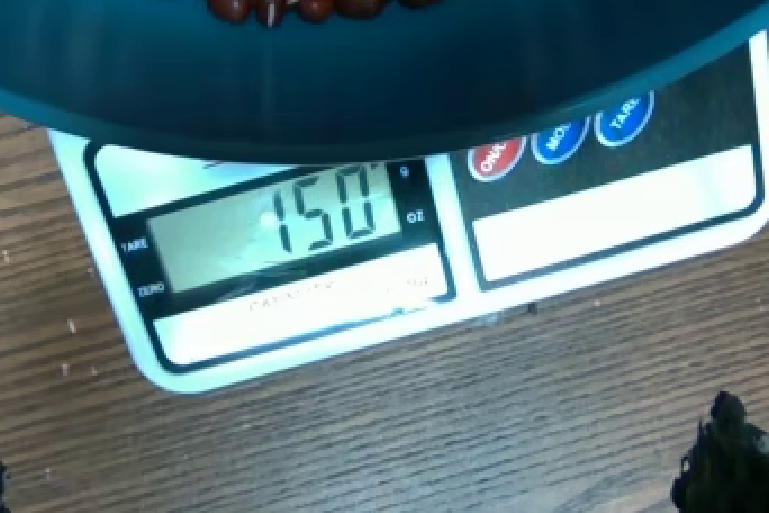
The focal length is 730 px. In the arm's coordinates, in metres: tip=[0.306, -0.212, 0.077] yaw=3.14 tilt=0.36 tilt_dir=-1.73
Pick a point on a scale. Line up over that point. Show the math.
Scale: at (277, 264)
Spot straight below the gripper: (335, 315)
Gap right in the picture ≈ -0.013 m
Gap up in the picture ≈ 0.012 m
Picture right, in the arm's axes = (cos(yaw), sin(yaw)) = (cos(3.14), sin(3.14)) = (-1.000, 0.002)
Picture up, in the arm's axes = (-sin(yaw), cos(yaw)) = (-0.002, -1.000)
Move = gap right × picture right + gap up × picture up = -0.013 × (-1.000, 0.002) + 0.012 × (-0.002, -1.000) = (0.013, -0.012) m
New position = tip + move = (0.306, -0.212) + (0.013, -0.012) = (0.319, -0.224) m
Length of the move = √(0.013² + (-0.012)²) = 0.018 m
Lined up already (within 0.02 m)? 0.018 < 0.02, so yes
